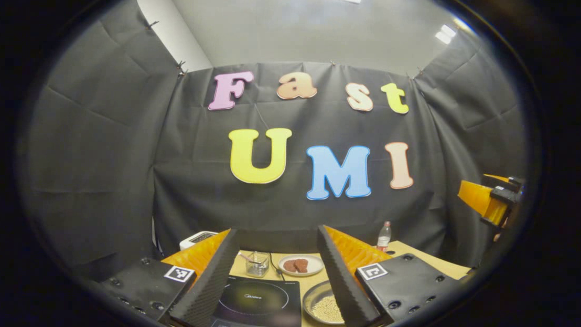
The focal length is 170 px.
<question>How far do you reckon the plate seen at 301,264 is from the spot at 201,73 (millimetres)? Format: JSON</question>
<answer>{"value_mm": 1612}</answer>
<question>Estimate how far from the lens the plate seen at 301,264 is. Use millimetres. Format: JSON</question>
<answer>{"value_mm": 668}</answer>
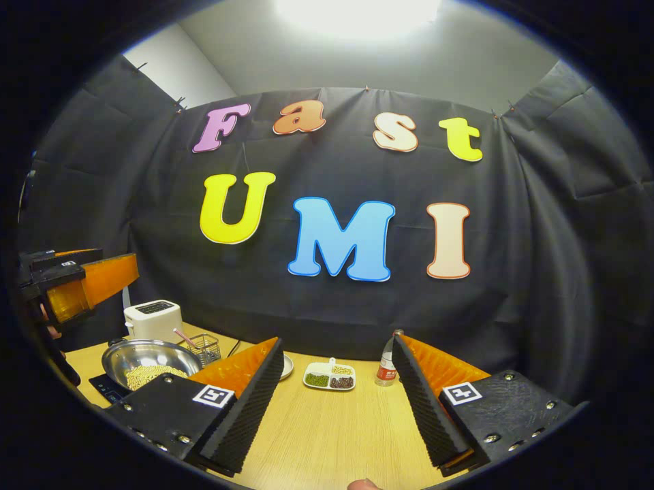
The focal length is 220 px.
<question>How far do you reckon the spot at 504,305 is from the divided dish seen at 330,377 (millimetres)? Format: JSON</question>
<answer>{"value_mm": 696}</answer>
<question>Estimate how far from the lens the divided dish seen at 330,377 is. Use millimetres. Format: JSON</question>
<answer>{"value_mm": 555}</answer>
